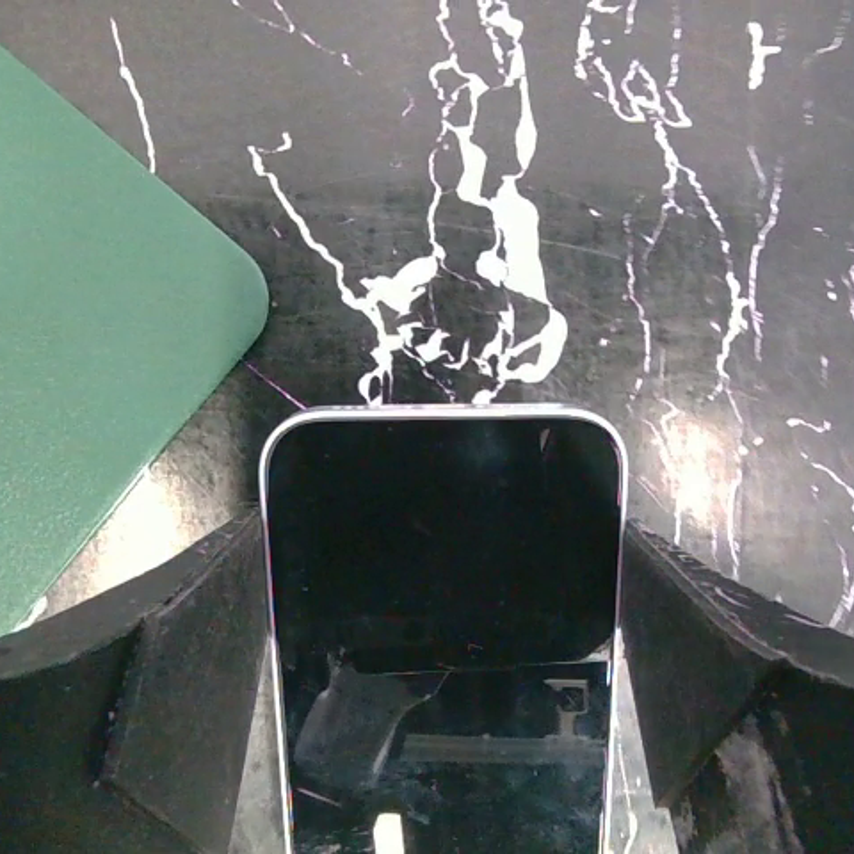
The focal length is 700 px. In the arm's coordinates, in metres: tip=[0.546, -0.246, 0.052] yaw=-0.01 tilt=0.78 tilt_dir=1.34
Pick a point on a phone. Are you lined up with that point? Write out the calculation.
Phone: at (443, 538)
Spot straight below the gripper: (450, 523)
Gap right in the image ≈ -0.003 m
Gap up in the image ≈ -0.001 m
Image right, in the arm's axes = (cos(yaw), sin(yaw)) = (cos(-0.01), sin(-0.01)) = (1.000, -0.010)
Image up, in the arm's axes = (-sin(yaw), cos(yaw)) = (0.010, 1.000)
Move = gap right × image right + gap up × image up = -0.003 × (1.000, -0.010) + (-0.001) × (0.010, 1.000) = (-0.003, -0.001) m
Target = tip + move = (0.546, -0.246) + (-0.003, -0.001) = (0.543, -0.247) m
Length of the move = √((-0.003)² + (-0.001)²) = 0.003 m
Lined up (within 0.02 m)? 0.003 < 0.02, so yes
